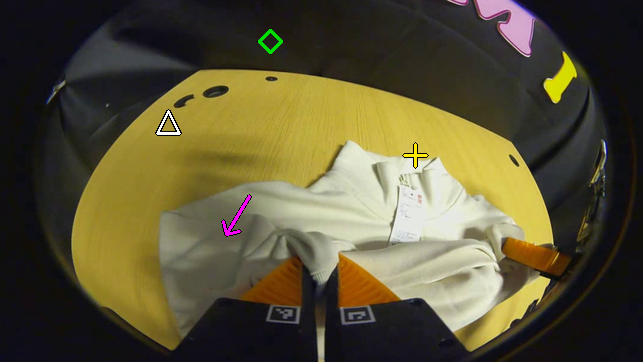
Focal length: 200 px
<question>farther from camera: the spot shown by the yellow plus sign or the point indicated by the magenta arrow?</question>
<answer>The spot shown by the yellow plus sign</answer>
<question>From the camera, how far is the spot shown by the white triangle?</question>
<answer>23.4 cm</answer>
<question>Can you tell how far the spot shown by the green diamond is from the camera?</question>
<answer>28.6 cm</answer>
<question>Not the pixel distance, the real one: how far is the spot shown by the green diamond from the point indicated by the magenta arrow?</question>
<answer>40.7 cm</answer>
